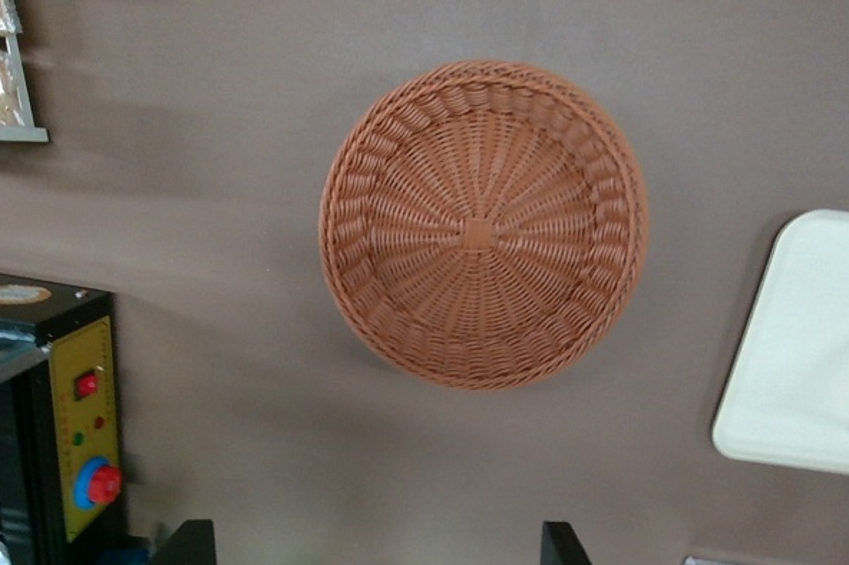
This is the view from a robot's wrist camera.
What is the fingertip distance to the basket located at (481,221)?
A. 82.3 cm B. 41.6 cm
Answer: B
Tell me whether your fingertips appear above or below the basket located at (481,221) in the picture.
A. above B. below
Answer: B
